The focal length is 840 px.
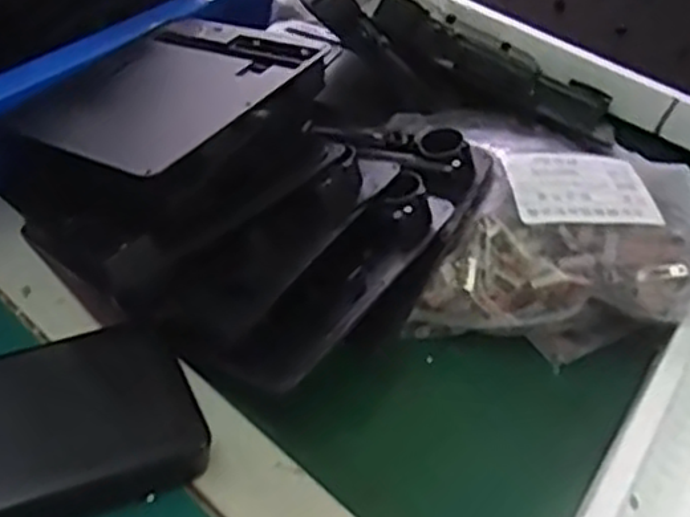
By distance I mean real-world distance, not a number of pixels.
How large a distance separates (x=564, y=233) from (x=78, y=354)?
0.783 ft

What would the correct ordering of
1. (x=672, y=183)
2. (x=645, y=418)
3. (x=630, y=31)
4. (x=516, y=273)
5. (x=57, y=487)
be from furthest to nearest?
(x=630, y=31) → (x=672, y=183) → (x=516, y=273) → (x=645, y=418) → (x=57, y=487)

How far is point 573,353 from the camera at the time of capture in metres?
0.443

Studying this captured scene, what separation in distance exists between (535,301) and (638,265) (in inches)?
2.02

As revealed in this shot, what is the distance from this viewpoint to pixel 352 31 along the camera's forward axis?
48.8cm

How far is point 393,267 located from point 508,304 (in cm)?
6.6

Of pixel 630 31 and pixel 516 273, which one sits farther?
pixel 630 31

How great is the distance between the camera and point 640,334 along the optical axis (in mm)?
456

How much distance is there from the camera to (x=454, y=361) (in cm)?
43.4

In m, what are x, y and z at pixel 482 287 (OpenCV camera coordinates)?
(0.064, 0.013, 0.432)

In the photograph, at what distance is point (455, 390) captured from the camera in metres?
0.423

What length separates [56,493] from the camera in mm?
316

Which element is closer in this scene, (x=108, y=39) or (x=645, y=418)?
(x=645, y=418)

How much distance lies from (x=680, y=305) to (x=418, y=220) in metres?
0.128

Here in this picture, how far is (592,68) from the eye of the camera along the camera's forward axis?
0.605 metres

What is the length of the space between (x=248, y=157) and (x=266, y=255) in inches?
2.25

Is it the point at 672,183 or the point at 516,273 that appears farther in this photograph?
the point at 672,183

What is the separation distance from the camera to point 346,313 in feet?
1.258

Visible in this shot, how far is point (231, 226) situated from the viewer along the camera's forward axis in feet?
1.253

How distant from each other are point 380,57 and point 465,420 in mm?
216

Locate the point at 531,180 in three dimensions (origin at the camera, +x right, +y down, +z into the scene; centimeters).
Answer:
(9.3, -4.1, 45.3)

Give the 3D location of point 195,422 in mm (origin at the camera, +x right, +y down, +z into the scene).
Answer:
(-62, 67, 346)

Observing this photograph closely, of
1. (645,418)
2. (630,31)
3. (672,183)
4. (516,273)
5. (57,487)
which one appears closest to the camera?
(57,487)
